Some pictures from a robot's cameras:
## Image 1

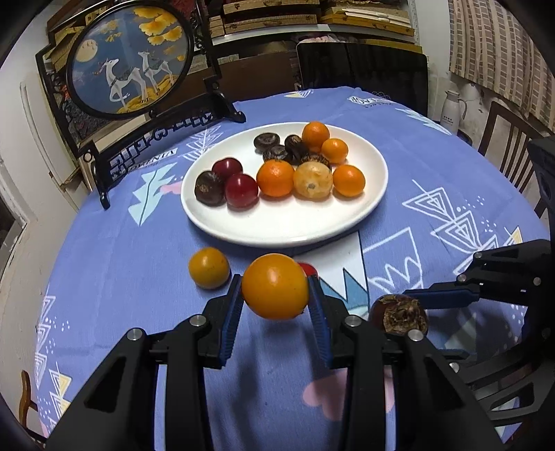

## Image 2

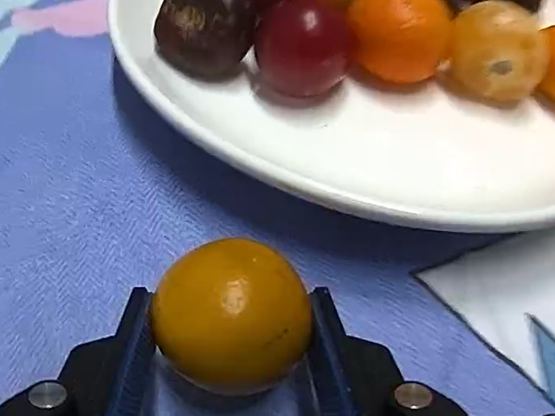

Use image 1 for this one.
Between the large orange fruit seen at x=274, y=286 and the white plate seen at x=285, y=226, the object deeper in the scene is the white plate.
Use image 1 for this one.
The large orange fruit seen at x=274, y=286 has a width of 3.4 centimeters.
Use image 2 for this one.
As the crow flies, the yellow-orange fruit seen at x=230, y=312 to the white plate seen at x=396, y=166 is 9.8 centimeters.
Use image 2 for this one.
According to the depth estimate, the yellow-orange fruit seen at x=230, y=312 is 9.8 centimeters from the camera.
